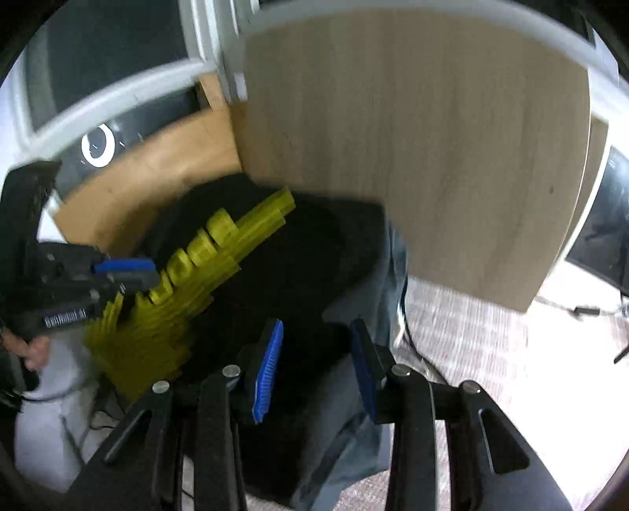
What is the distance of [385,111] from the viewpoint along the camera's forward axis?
10.36 inches

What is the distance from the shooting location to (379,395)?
0.068 metres

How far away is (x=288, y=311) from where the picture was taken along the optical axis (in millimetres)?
147

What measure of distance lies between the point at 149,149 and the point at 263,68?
23.1 cm

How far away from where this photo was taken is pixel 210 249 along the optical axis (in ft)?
0.613

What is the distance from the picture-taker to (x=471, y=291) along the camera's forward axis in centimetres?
33.0

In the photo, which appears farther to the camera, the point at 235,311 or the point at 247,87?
the point at 247,87

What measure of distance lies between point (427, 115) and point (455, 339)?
1.002 feet

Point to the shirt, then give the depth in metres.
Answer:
(275, 267), 0.171 metres

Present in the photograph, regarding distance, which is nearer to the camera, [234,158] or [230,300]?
[230,300]

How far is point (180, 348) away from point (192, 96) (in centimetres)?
48.2

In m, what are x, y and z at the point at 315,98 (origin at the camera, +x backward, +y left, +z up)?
(-0.299, -0.002, 0.242)

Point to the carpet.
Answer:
(491, 354)

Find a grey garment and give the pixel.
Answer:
(354, 413)

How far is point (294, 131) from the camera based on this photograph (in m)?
0.350

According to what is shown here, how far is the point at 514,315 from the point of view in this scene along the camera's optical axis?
295 mm

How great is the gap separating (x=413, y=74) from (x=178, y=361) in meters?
0.379

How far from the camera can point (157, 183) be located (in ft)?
1.073

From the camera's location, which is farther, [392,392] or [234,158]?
[234,158]

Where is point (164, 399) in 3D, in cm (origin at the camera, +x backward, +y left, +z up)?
(-5.7, 4.8, -4.3)
